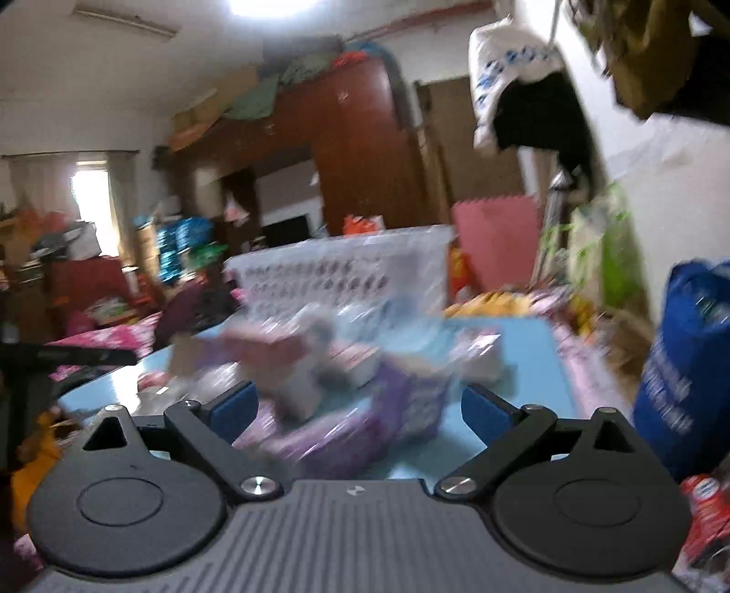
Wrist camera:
In this picture, how far from the camera is the surface at 222,141 in meters?
3.04

What is the depth value of the surface at 576,263 in meters?
0.92

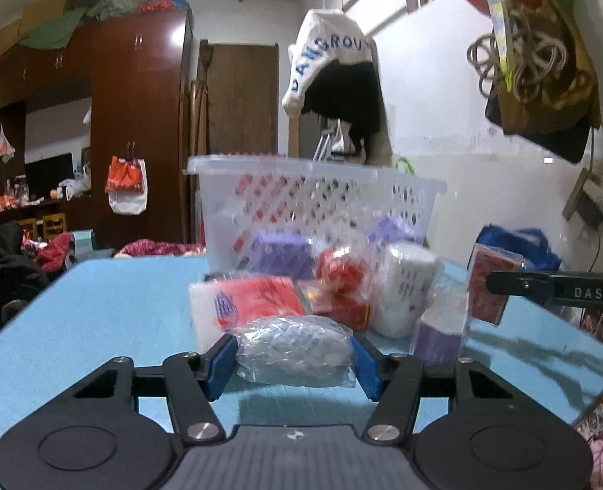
In this picture, how far from the camera is the surface at 177,172 in meters?
2.22

What is the depth value of the surface at 453,133 in meters?
0.92

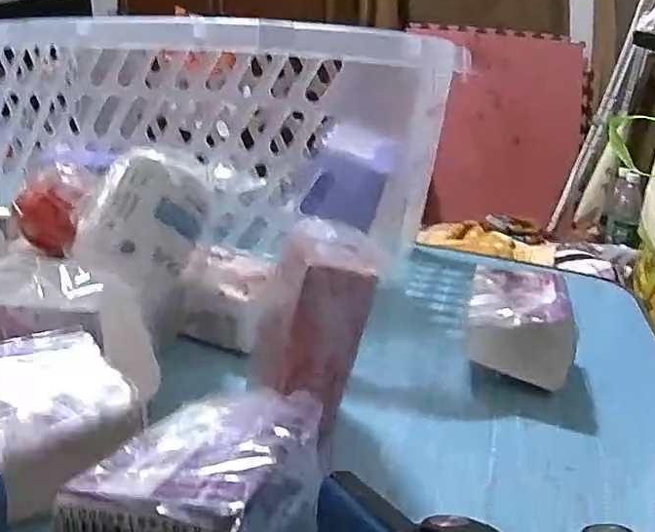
In this picture, how far from the camera is the surface at 256,17 in meters?
2.50

What is the depth value of the surface at 540,106 in meters?
2.74

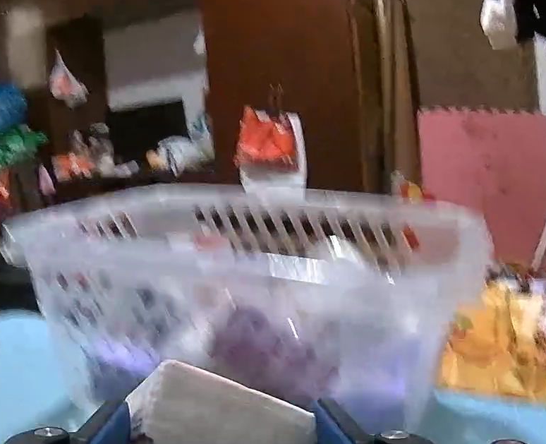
In this picture, how far from the camera is the surface at 318,66 in meters?
2.42

What is the depth value of the surface at 130,63 in meters?
3.35

